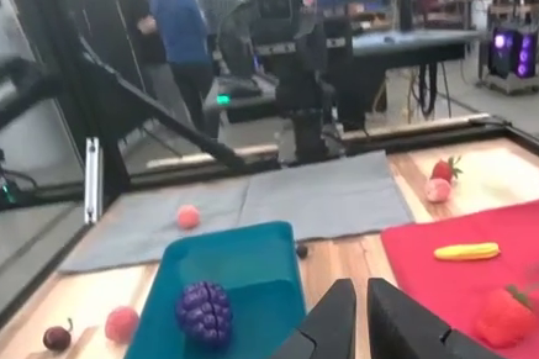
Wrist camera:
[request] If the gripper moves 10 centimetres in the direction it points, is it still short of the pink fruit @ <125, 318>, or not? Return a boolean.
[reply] True
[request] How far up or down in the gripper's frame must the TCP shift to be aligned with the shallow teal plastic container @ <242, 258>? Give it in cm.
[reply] Down by 12.4 centimetres.
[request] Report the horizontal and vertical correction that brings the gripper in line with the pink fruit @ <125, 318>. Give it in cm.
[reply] Left by 19.4 centimetres / down by 15.6 centimetres.
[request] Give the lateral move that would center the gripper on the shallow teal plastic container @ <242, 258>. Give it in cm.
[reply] Left by 9.4 centimetres.
